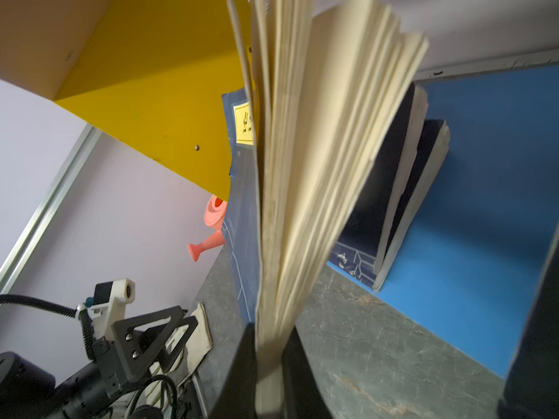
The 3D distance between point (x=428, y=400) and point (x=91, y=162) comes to 67.1cm.
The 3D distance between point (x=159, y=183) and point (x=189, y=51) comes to 40.8cm.
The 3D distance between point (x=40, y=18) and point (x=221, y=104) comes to 16.0cm.
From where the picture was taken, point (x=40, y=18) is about 13.4cm away.
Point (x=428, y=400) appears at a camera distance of 26.4cm.
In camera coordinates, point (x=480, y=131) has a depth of 19.3cm.
